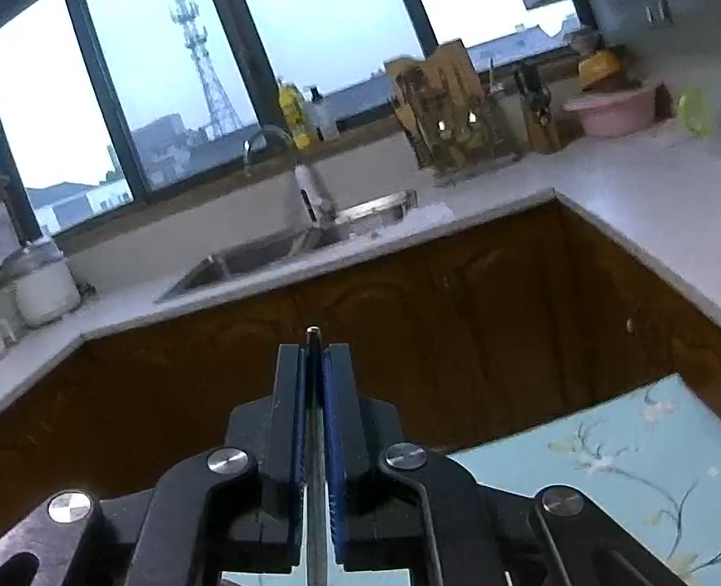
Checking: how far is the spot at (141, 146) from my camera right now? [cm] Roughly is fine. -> 190 centimetres.
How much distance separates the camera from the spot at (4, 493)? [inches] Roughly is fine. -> 38 inches.
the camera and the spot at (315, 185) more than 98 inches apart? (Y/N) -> N.
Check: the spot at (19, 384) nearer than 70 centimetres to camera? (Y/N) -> N.
